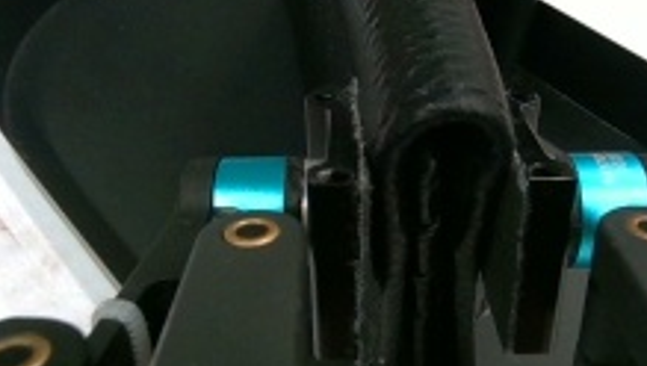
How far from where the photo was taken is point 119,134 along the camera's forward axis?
21.4cm

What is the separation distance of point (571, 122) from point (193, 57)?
13.6 cm

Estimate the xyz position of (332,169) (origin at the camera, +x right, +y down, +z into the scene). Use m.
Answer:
(0.001, -0.002, 0.088)

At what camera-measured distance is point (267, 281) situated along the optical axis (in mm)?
68

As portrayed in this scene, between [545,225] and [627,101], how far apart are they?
0.138 metres

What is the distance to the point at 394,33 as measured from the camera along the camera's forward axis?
0.096 m

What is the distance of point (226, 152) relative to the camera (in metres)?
0.209

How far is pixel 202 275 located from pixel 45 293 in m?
0.128

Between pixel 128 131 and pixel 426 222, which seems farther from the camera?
pixel 128 131

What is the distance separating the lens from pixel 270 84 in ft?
0.748

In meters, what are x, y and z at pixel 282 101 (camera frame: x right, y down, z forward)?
(-0.014, -0.028, 0.222)

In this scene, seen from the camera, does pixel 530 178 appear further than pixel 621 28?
No

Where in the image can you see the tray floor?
(122, 39)

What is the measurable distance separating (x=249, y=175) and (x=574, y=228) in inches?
1.78

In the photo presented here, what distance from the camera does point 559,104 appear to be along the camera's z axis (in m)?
0.216

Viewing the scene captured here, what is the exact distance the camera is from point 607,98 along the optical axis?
0.672 ft

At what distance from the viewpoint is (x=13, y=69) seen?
231mm

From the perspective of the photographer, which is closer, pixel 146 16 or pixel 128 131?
pixel 128 131
